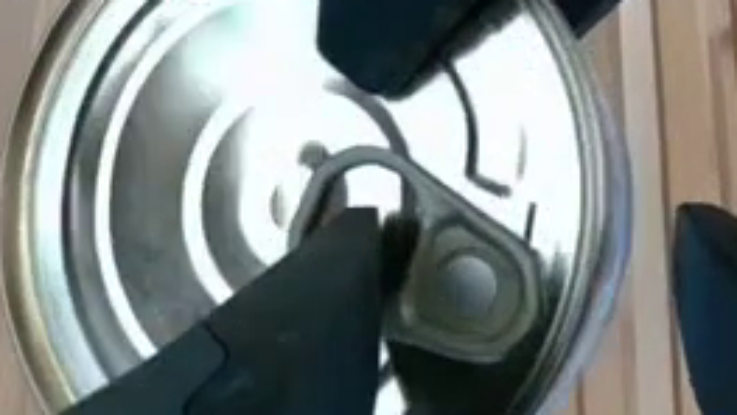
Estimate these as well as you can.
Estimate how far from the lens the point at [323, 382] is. 78 mm
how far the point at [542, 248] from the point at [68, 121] 68 mm
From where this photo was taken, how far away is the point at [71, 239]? 130 mm
